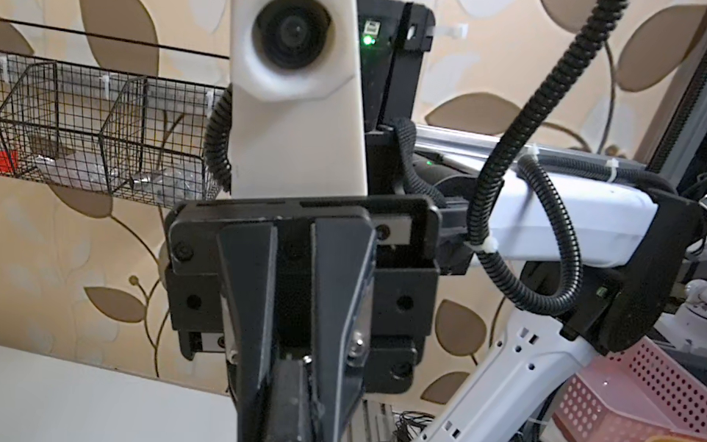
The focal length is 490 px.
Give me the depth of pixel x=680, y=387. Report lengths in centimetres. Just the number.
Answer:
100.7
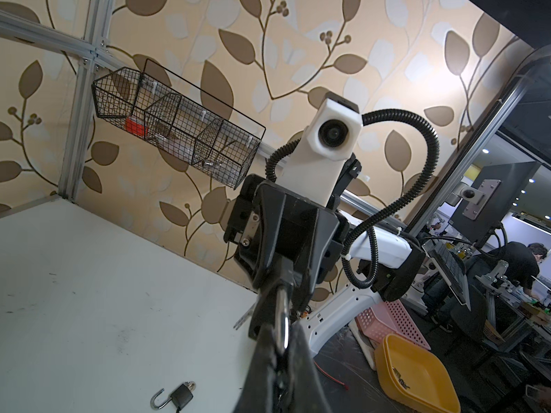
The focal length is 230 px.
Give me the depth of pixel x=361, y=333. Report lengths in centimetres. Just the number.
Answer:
84.4
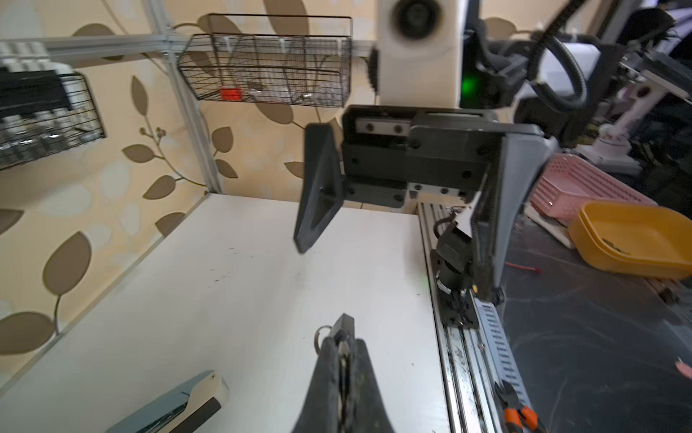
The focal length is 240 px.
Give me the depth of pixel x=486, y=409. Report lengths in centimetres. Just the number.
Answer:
37.4
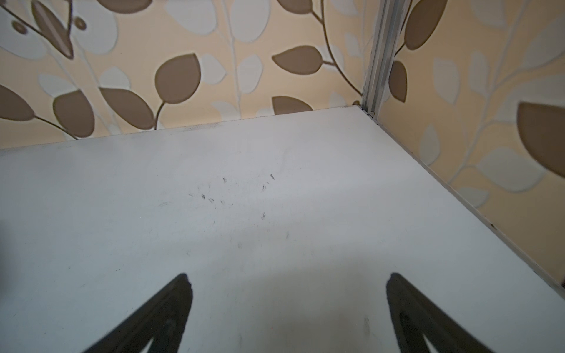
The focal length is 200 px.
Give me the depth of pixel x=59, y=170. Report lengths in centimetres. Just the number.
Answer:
33.2
